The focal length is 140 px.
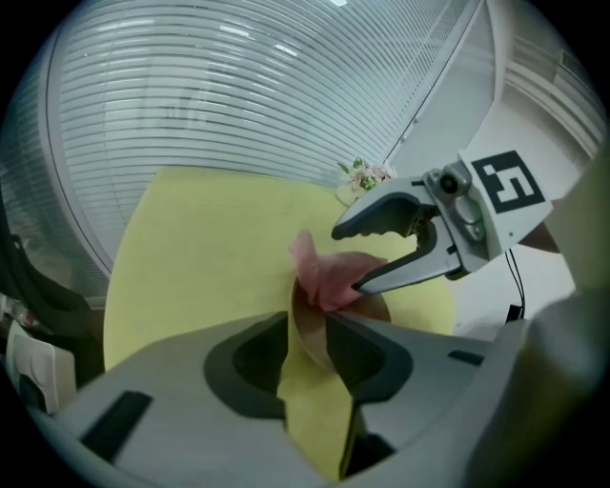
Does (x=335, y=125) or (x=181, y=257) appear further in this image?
(x=335, y=125)

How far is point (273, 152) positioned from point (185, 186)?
238 mm

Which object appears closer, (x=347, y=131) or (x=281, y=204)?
(x=281, y=204)

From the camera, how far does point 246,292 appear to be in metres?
0.15

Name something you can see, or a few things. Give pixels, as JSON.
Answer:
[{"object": "round brown bowl", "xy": [311, 335]}]

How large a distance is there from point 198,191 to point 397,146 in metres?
0.74

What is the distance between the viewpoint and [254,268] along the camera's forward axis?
17.9 cm

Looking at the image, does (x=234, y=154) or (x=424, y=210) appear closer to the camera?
(x=424, y=210)

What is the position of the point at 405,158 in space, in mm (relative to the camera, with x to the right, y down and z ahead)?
(470, -397, 539)

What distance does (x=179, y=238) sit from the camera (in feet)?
0.50

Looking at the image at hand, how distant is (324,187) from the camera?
492 millimetres

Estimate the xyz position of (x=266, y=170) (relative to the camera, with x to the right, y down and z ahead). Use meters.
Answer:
(-0.112, -0.209, 0.380)

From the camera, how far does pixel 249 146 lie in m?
0.31

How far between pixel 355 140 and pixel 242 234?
19.08 inches

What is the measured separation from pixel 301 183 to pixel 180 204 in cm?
33.1

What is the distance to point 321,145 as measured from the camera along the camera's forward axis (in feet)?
1.28

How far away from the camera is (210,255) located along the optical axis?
0.16 metres

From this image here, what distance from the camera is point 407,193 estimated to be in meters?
0.12
